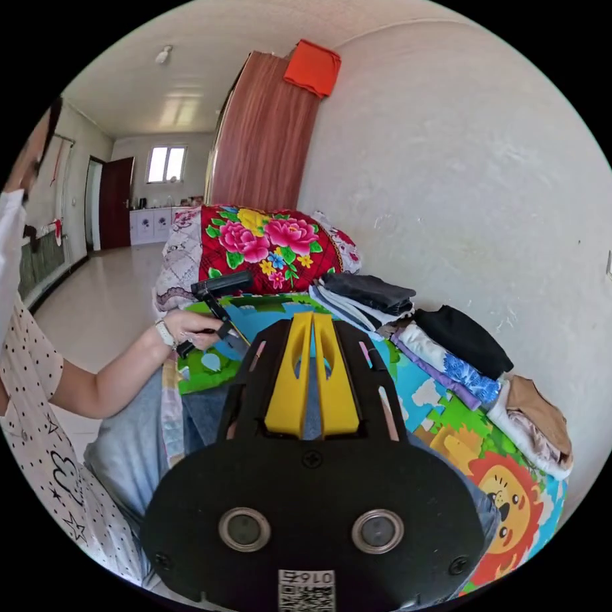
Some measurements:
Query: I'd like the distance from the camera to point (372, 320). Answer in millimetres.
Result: Estimated at 767 millimetres.
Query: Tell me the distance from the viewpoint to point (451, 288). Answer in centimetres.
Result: That's 87.4 centimetres.
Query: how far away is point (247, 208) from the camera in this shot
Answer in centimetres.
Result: Close to 116.0 centimetres.
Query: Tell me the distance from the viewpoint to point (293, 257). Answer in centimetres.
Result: Its depth is about 103.5 centimetres.
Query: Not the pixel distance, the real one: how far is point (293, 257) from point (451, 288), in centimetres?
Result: roughly 93.9 centimetres
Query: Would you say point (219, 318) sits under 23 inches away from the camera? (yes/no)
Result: Yes
